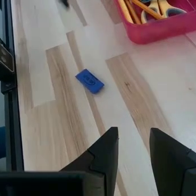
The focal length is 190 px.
Would moving the gripper 10 cm in its pointing direction leave it still before the small blue eraser located at (90, 81)? Return a boolean.
true
How far from the tips of my gripper is the orange pencil located at (132, 11) in centimetres? Leave out the unit.
26.4
Which side would I find the small blue eraser located at (90, 81) on relative to my fingers, left or right?
left
